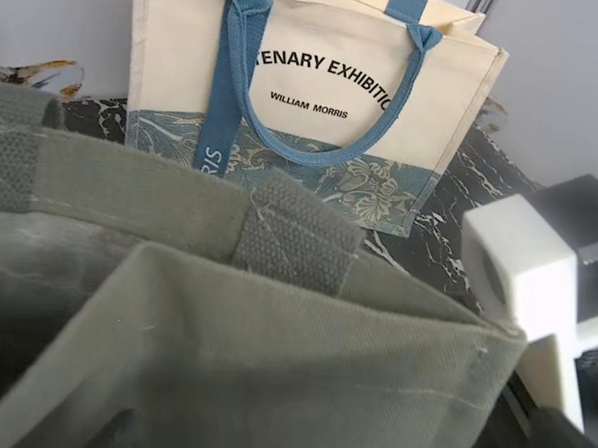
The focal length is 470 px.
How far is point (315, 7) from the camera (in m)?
0.40
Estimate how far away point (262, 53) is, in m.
0.43
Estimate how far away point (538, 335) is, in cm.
12.6
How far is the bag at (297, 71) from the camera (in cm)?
44.7
